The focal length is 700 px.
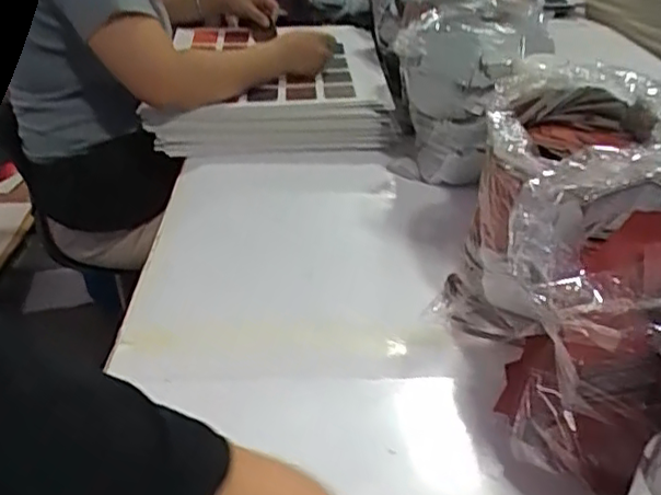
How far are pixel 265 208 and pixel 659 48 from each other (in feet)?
3.370

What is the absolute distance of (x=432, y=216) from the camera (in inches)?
37.38

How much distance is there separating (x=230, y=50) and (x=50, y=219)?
49.0cm

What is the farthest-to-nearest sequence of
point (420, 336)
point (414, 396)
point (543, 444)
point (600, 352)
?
point (420, 336) → point (414, 396) → point (543, 444) → point (600, 352)

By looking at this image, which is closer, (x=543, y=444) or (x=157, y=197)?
(x=543, y=444)

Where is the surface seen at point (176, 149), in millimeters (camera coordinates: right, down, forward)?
(-238, -152, 1076)

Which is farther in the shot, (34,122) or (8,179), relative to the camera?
(8,179)

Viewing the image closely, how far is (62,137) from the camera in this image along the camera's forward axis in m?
1.170

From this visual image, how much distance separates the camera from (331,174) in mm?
1063

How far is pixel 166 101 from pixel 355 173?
1.022 ft

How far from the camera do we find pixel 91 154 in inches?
45.32

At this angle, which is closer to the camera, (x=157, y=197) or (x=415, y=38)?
(x=415, y=38)

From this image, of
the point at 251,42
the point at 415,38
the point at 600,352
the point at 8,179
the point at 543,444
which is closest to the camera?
the point at 600,352

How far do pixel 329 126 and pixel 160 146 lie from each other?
0.270m

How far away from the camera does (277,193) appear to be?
3.476 feet

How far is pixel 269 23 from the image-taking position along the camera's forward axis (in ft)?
4.759

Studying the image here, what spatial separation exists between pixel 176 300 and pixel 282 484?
0.799 meters

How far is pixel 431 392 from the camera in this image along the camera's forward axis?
2.045 ft

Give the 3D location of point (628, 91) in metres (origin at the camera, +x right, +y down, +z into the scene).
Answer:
(0.307, -0.161, 0.717)

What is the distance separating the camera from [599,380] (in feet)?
1.429

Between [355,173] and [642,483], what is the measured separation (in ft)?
2.429

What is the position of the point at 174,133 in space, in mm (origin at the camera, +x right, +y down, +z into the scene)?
(-241, -177, 1074)

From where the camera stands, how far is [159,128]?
107.1 centimetres
